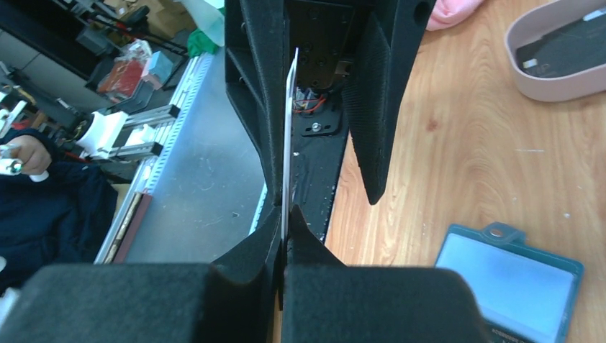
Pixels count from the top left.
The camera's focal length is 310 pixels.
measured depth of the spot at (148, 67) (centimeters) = 310
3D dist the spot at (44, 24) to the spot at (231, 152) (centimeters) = 450
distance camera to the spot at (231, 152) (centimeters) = 58
